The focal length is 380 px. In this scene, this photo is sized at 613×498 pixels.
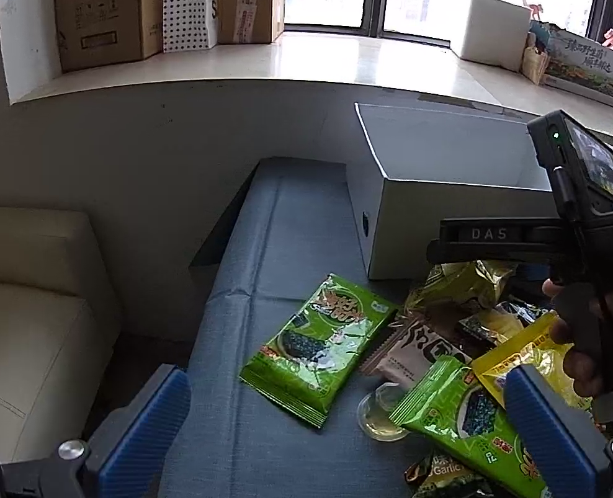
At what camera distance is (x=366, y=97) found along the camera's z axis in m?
0.533

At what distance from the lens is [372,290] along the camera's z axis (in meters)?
0.385

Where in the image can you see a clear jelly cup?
(382, 414)

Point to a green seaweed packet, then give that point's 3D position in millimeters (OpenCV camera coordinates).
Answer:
(317, 346), at (8, 82, 316)

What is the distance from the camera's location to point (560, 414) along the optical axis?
0.241 feet

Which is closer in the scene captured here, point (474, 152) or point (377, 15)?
point (474, 152)

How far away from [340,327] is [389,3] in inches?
38.40

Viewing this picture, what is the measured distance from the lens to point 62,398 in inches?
23.38

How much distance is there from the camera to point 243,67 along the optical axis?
0.586 m

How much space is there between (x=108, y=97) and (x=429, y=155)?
53.2cm

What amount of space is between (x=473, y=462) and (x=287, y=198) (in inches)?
15.56

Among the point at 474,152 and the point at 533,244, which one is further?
the point at 474,152

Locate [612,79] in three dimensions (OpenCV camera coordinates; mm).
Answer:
(770, -452, 674)

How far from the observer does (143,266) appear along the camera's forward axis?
78.6 centimetres

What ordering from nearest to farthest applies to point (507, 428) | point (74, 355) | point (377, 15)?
point (507, 428), point (74, 355), point (377, 15)

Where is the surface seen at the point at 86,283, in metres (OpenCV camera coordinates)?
(-0.475, 0.071, 0.720)

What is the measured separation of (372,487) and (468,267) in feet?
0.618

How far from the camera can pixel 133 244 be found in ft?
2.458

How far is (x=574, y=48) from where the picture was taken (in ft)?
2.135
